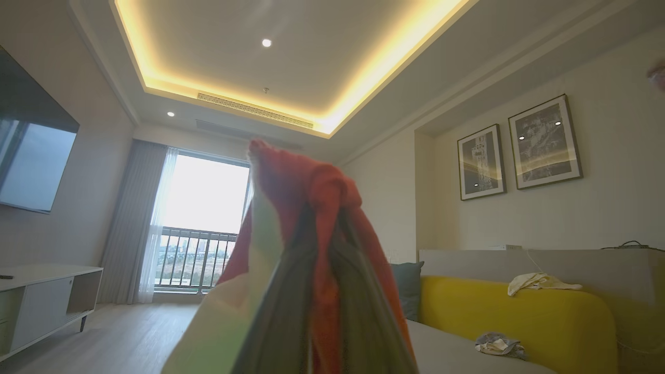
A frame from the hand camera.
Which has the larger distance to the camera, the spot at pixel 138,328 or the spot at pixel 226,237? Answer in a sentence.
Of the two, the spot at pixel 138,328 and the spot at pixel 226,237, the farther is the spot at pixel 226,237.
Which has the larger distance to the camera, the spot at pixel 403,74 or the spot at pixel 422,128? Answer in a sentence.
Of the two, the spot at pixel 403,74 and the spot at pixel 422,128, the farther is the spot at pixel 422,128.
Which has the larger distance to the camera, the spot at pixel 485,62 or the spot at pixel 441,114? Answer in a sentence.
Of the two, the spot at pixel 485,62 and the spot at pixel 441,114, the farther is the spot at pixel 441,114.
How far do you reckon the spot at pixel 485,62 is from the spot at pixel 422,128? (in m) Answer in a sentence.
Measured in 3D, the distance from the spot at pixel 485,62 to the spot at pixel 422,128 is 0.73 meters.
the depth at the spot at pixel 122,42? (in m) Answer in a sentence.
Measured from the camera, the spot at pixel 122,42 is 1.99 meters away.
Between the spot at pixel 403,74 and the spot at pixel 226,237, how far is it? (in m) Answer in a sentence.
The 3D distance between the spot at pixel 226,237 and the spot at pixel 403,74 comes to 2.88 meters.
